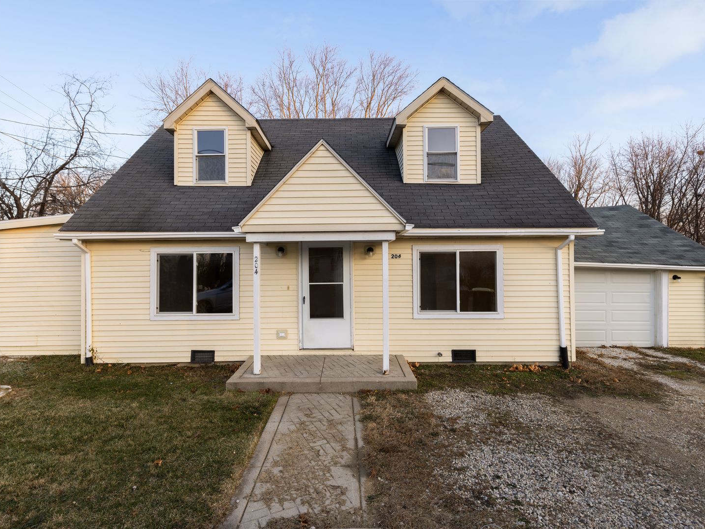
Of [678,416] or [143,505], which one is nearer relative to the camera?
[143,505]

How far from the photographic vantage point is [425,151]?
8.25 m

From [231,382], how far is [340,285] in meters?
2.76

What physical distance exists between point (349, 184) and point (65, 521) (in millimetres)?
5318

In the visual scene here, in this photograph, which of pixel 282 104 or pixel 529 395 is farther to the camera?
pixel 282 104

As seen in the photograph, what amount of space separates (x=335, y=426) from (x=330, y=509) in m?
1.57

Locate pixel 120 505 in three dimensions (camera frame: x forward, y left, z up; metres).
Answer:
(2.94, 2.00, -2.07)

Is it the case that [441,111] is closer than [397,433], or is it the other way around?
[397,433]

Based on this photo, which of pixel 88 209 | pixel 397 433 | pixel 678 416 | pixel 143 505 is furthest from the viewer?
pixel 88 209

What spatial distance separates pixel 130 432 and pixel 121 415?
68 centimetres

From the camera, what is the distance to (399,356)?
7053mm

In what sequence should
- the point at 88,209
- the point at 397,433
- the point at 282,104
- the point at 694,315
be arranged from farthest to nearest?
the point at 282,104 → the point at 694,315 → the point at 88,209 → the point at 397,433

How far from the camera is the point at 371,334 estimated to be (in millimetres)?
7243

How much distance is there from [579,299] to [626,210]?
5.33m

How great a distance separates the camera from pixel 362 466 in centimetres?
364

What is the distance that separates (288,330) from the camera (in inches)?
283

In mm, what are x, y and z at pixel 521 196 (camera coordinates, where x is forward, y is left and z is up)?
(7704, -3682, 1497)

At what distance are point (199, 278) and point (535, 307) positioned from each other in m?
7.03

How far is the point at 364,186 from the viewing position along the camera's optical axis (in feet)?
20.0

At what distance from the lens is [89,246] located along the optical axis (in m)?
7.09

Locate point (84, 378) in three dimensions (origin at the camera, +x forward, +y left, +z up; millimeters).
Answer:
(6322, 4988, -2115)

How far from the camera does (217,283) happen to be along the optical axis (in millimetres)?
7253

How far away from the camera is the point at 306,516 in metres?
2.86
